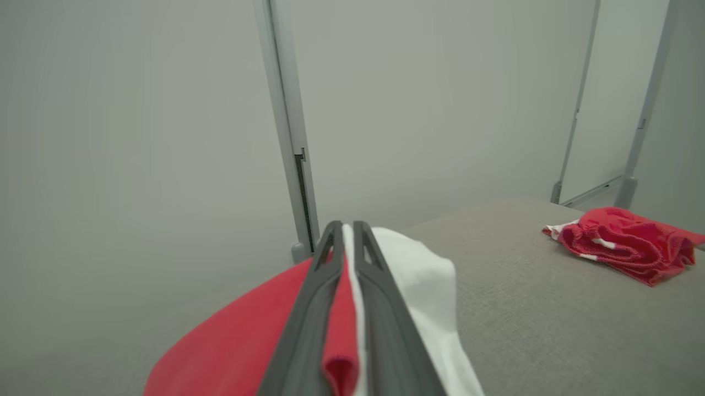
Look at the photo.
the point at (x=566, y=312) depth (from camera): 30.3 centimetres
depth reading for the point at (x=544, y=254): 40.8 centimetres
closest between the point at (x=171, y=187) and the point at (x=542, y=297): The point at (x=542, y=297)
